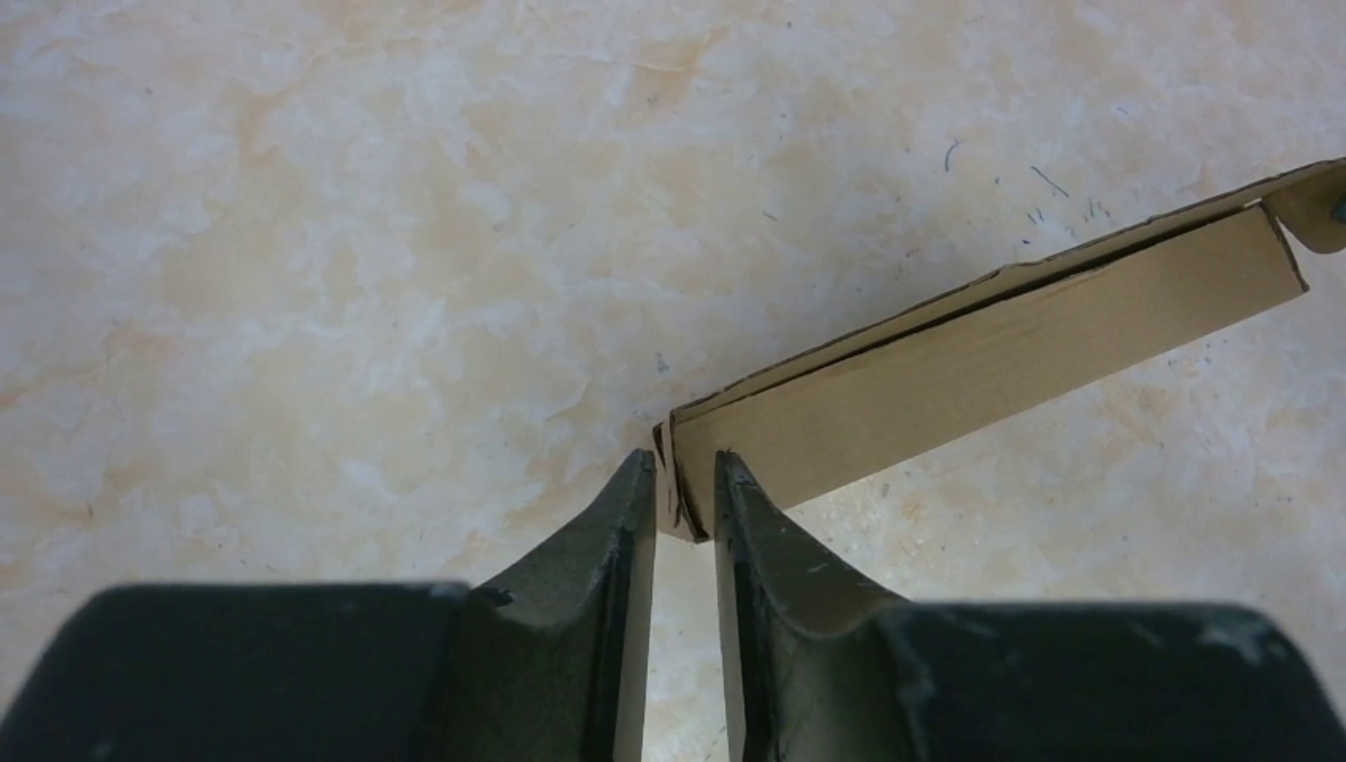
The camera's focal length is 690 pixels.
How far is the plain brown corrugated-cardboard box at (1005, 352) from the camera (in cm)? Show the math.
True size ≈ 3.7 cm
Edge pixels: (976, 281), (1029, 407)
Size in the image = √((1029 − 976)² + (407 − 281)²) = 137 px
Distance = focal length × true size / size in the image = 690 × 3.7 / 137 = 18.6 cm
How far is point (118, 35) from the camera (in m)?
0.315
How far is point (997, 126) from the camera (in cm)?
35.8
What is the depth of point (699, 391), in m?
0.310
